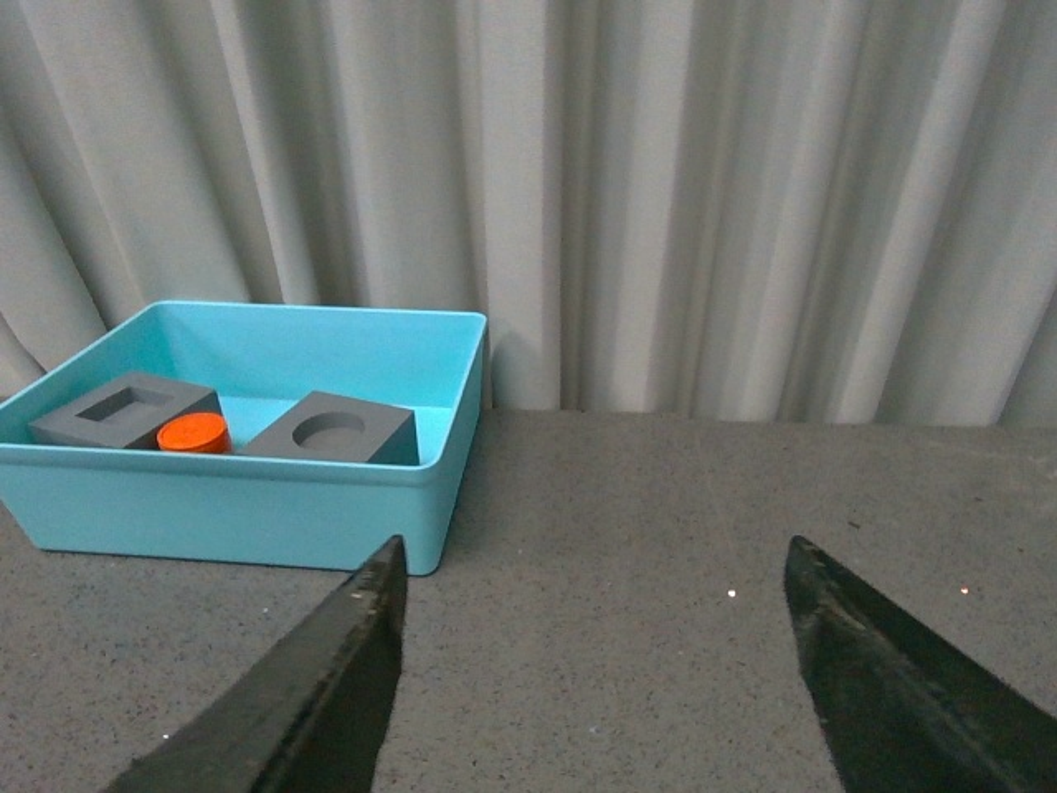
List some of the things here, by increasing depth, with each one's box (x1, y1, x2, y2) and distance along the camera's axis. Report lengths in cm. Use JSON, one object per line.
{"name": "orange cylinder", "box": [157, 413, 231, 454], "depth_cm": 46.1}
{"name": "gray block", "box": [241, 392, 419, 466], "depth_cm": 48.7}
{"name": "gray block", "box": [30, 372, 221, 449], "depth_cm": 51.1}
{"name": "light blue plastic bin", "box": [0, 302, 486, 575], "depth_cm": 63.2}

